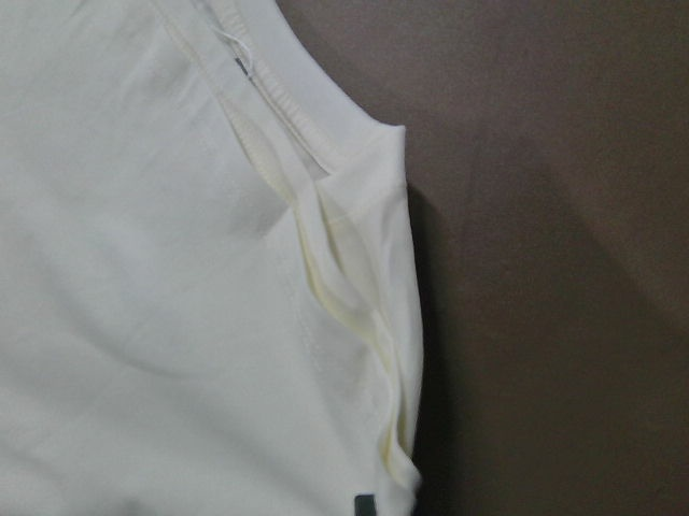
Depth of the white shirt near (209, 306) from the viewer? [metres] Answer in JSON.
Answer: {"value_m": 0.228}
